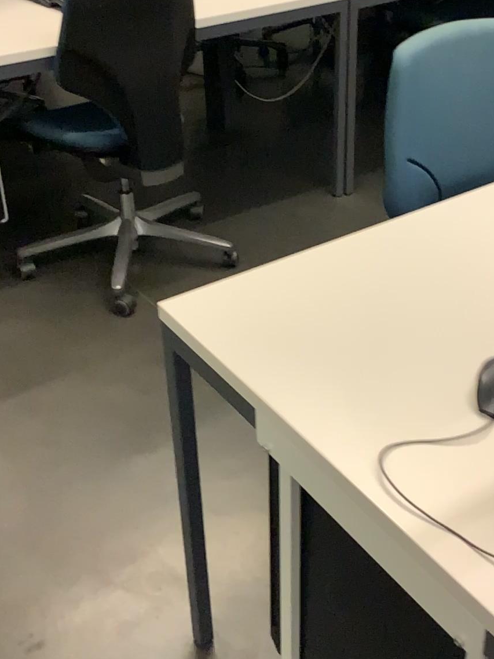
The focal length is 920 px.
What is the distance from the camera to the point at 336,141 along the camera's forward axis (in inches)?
123

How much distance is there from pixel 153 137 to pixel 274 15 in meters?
0.58

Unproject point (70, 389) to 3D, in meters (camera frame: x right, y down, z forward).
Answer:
(-0.45, 0.15, 2.41)

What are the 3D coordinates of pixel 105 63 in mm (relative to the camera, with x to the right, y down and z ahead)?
(-373, -702, 2425)

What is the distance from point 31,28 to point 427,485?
2.09m

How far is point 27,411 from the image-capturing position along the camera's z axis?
2.35 m

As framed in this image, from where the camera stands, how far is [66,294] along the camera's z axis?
2.81 meters

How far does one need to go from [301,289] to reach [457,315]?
0.24m

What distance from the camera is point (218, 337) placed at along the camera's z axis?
1.29 m

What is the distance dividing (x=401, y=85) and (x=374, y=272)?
450mm

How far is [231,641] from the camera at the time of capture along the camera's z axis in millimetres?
1750

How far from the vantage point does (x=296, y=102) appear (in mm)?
4051

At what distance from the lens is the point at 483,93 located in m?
1.76

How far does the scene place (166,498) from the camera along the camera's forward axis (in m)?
2.07

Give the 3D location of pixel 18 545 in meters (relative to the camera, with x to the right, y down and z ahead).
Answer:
(-0.47, 0.44, 1.97)

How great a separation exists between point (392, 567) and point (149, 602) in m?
0.92

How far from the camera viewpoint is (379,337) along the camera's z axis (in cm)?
127
